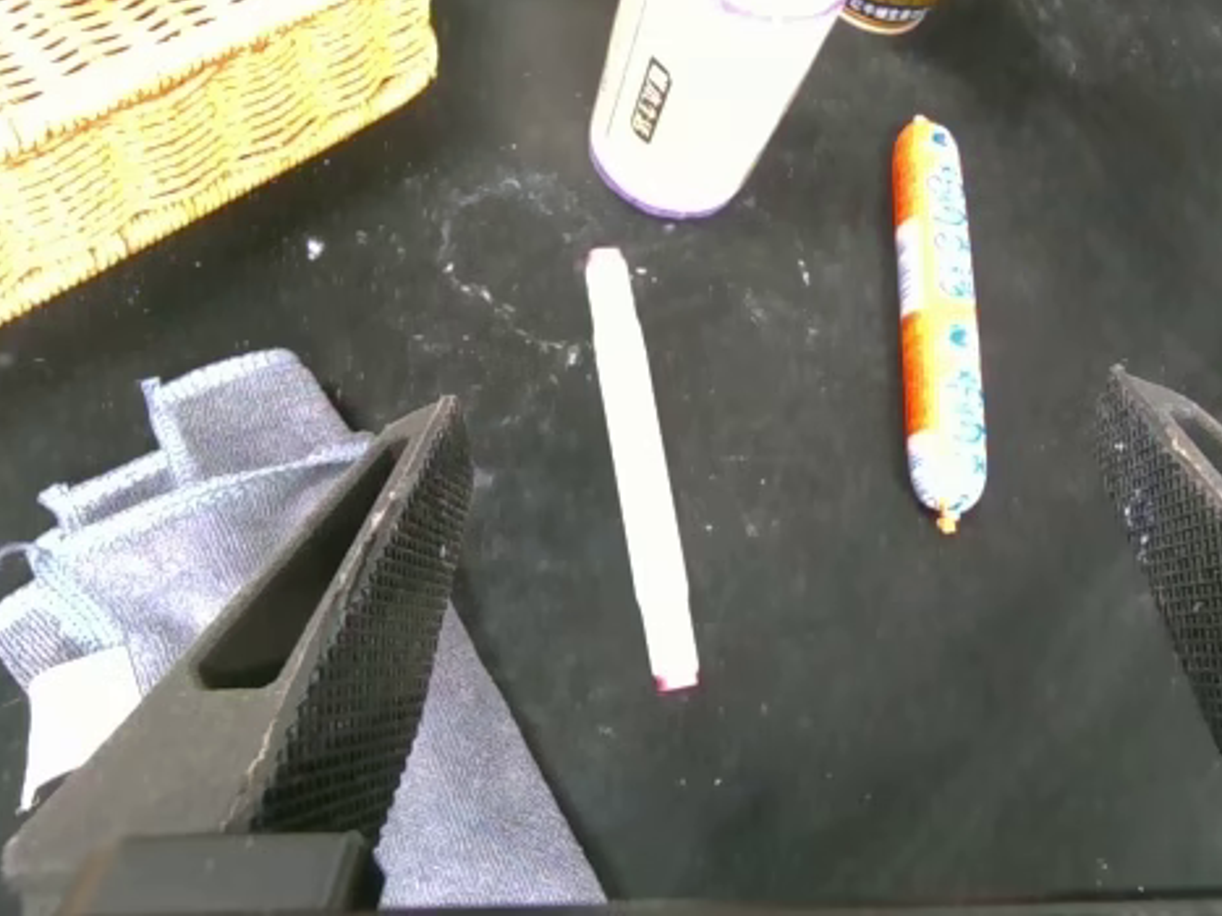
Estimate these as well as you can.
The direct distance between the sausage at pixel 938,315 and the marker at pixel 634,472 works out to 0.130 m.
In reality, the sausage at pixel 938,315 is 0.028 m wide.
